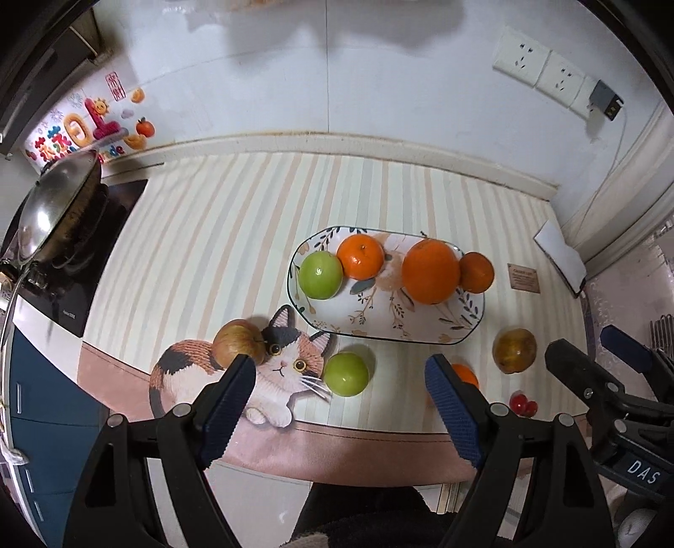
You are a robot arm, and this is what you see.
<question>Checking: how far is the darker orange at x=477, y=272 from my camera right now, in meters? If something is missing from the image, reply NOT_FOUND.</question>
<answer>0.303 metres.</answer>
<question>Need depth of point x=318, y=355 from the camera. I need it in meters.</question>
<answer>0.332 metres.</answer>
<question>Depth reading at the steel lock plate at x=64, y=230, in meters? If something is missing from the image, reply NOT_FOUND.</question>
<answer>NOT_FOUND</answer>
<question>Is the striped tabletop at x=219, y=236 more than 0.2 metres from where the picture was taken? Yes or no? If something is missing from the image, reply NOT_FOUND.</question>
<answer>Yes.</answer>
